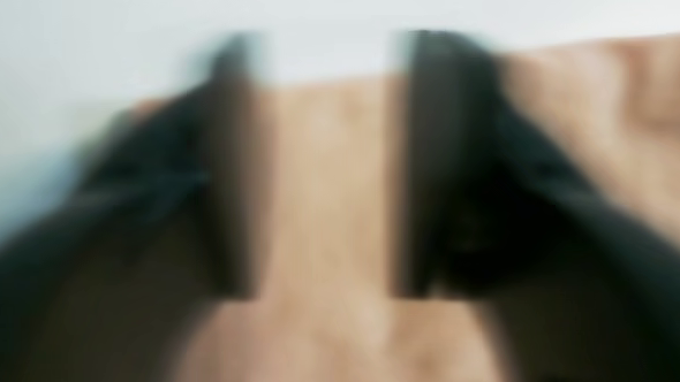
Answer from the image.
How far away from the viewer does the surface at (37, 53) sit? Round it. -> About 7in.
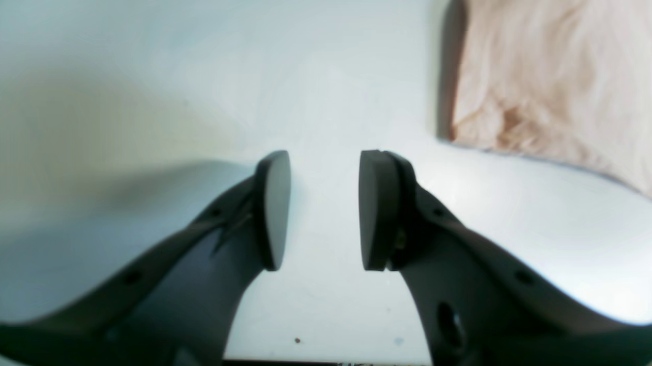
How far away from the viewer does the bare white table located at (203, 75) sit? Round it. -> About 5in.
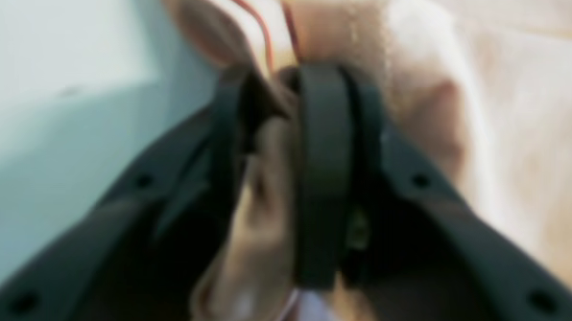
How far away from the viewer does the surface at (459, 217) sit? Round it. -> About 3in.
